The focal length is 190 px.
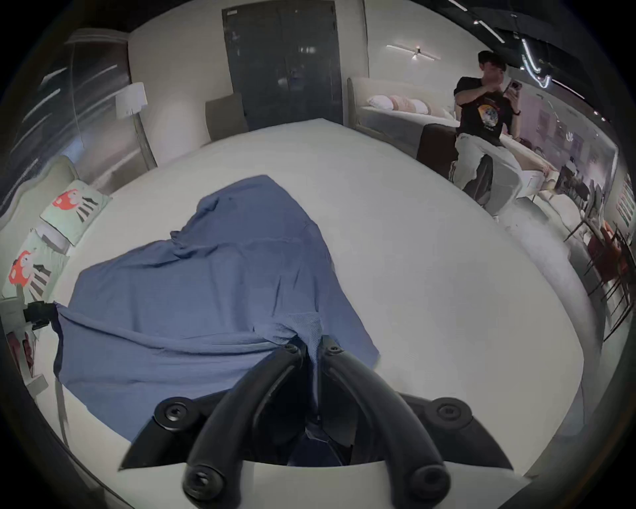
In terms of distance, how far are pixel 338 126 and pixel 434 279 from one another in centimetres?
87.6

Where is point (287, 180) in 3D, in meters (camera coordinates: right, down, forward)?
(-0.063, -0.152, 0.359)

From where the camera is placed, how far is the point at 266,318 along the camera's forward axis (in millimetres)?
149

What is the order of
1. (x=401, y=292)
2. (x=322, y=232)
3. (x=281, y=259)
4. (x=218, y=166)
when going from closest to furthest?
(x=401, y=292), (x=281, y=259), (x=322, y=232), (x=218, y=166)

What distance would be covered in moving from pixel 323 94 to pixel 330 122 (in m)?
1.85

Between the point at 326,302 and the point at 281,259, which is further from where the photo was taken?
the point at 281,259

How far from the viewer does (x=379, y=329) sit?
0.505 ft

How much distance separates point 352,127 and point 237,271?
9.480 ft

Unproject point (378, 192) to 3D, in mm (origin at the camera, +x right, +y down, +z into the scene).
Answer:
(105, -111, 307)

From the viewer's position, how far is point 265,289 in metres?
0.17

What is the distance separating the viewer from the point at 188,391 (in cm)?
10.3

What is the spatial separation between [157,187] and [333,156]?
2.043 feet

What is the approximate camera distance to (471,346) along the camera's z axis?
128 millimetres

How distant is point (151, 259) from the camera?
217mm

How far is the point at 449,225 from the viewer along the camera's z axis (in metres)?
0.24

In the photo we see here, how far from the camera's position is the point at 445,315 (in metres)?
0.15

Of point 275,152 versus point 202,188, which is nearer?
point 202,188

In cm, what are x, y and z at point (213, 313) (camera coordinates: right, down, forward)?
(-9.9, 5.5, 15.5)

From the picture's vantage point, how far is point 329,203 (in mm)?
289

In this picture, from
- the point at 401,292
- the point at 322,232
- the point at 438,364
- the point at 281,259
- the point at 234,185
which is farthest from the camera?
the point at 234,185

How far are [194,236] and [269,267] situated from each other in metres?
0.15

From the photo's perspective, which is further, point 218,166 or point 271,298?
point 218,166

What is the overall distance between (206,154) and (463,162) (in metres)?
1.31
